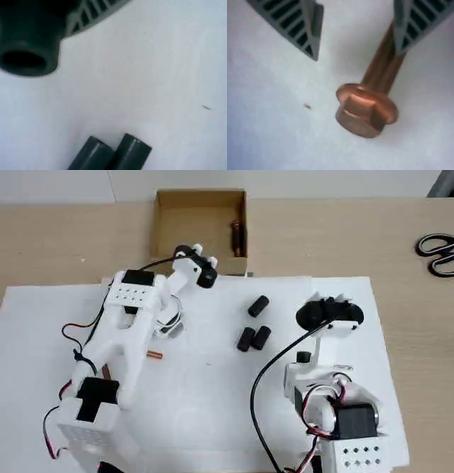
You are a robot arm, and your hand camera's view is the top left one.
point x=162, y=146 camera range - 20.1 centimeters
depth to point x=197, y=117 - 20.0 centimeters
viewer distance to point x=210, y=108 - 19.9 centimeters
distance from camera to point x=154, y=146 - 20.2 centimeters
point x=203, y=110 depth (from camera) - 20.0 centimeters
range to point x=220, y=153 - 19.2 centimeters
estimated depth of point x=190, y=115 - 20.1 centimeters
